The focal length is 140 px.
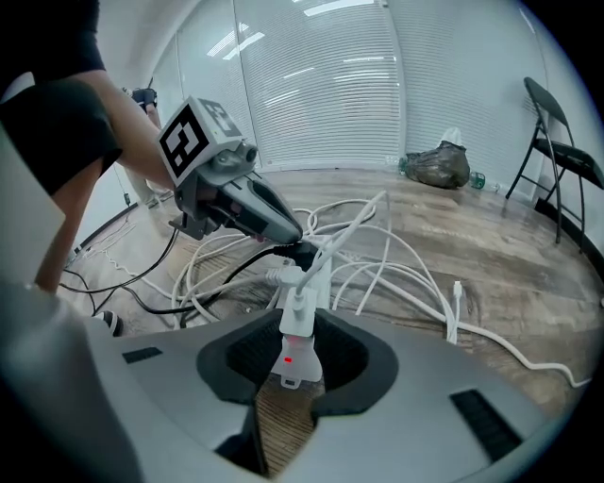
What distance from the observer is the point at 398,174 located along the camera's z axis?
0.662 metres

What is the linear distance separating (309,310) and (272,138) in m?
1.294

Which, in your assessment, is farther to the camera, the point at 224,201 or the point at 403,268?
the point at 403,268

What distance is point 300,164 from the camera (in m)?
1.028

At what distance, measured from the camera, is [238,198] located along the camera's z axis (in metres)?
0.138

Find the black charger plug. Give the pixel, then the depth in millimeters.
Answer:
(302, 254), 173 millimeters

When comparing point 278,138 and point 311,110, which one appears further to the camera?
point 278,138

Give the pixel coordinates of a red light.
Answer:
(288, 359)

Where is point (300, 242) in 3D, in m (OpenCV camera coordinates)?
(0.000, 0.005, 0.183)

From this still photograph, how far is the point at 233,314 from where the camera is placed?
0.180 meters

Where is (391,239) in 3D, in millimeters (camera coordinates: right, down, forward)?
(180, 0, 256)

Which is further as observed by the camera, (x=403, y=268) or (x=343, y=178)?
(x=343, y=178)

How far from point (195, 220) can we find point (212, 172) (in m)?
0.057

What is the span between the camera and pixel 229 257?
287 mm

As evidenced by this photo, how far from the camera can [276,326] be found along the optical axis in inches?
3.61

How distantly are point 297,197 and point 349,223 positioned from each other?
0.854 ft

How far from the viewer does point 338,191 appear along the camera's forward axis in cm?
50.1

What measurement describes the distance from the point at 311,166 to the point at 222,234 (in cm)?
87.5

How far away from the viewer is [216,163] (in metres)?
0.121
